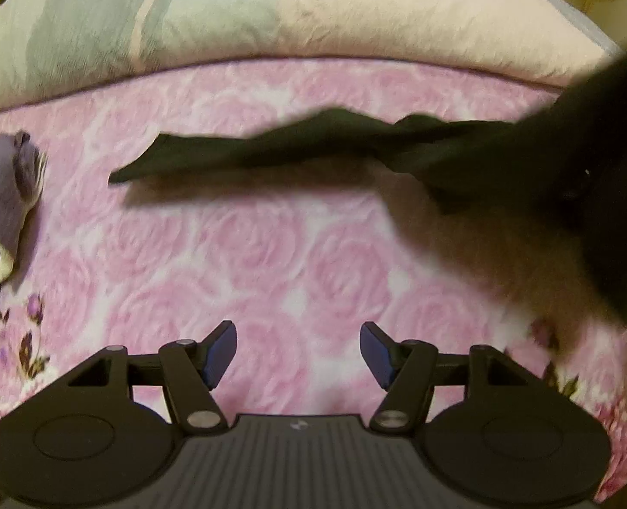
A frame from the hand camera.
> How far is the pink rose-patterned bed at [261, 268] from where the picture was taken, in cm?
32.6 centimeters.
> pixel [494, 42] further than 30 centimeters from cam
Yes.
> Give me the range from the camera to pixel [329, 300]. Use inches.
12.4 inches.
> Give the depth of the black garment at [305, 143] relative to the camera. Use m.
0.356 meters.
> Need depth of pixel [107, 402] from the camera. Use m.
0.058 meters.
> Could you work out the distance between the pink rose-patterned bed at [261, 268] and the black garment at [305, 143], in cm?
15.2 centimeters.
